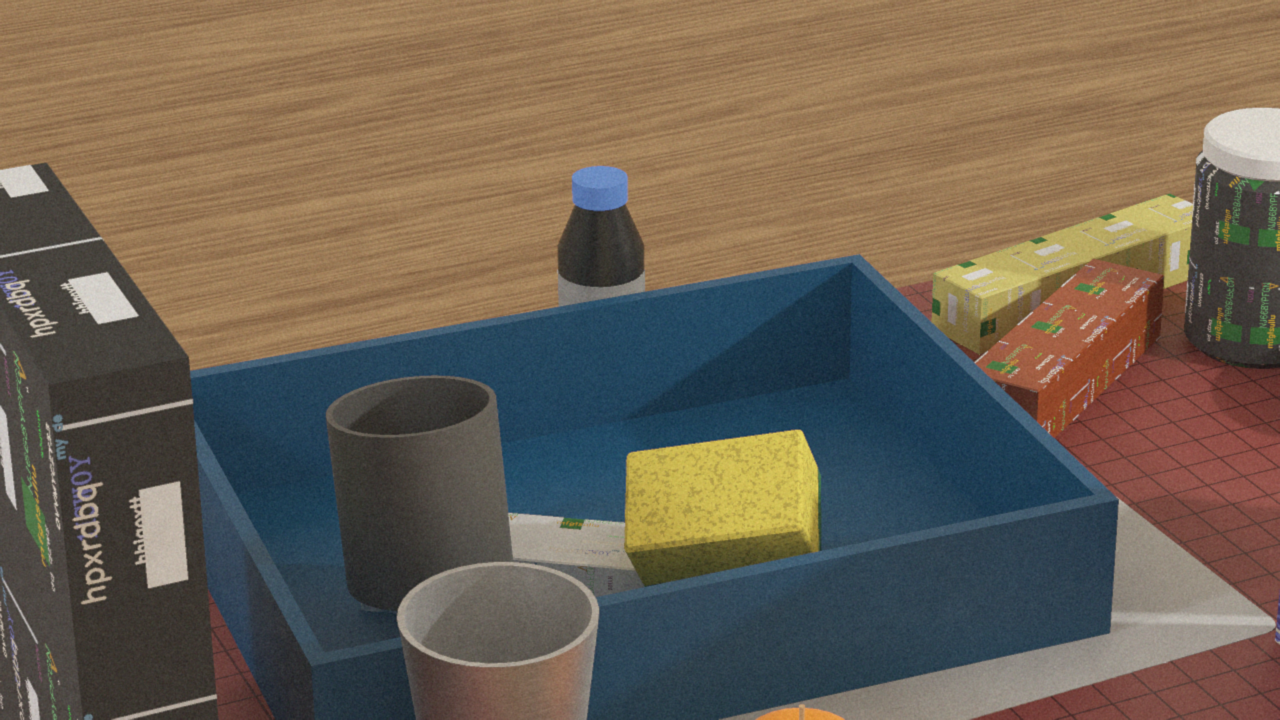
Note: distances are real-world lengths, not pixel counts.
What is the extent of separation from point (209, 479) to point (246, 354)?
210.3 centimetres

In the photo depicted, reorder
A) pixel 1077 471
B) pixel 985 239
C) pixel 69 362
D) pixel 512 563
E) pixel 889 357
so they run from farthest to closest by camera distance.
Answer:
pixel 985 239 > pixel 889 357 > pixel 1077 471 > pixel 512 563 > pixel 69 362

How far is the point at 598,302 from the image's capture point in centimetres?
175.0

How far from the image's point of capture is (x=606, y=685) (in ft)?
4.883

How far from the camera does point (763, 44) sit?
450.8 centimetres

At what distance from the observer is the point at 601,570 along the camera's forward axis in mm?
1568

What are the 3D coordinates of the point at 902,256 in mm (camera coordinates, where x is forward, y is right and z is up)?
(3883, 314, 124)

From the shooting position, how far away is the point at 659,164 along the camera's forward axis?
4.137 m

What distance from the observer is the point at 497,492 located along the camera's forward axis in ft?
4.982

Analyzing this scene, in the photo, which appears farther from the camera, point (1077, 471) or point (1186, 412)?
point (1186, 412)

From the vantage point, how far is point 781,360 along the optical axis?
1.803 metres

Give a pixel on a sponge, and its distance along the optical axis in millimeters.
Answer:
(721,506), 1532 millimeters

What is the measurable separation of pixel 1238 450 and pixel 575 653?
1.713 ft

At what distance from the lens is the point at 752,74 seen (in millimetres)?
4408

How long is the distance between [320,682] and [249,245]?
99.83 inches

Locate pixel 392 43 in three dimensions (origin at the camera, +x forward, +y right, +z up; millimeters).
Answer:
(4525, -345, 442)

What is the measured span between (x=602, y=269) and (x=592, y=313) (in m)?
0.025

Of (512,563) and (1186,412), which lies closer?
(512,563)
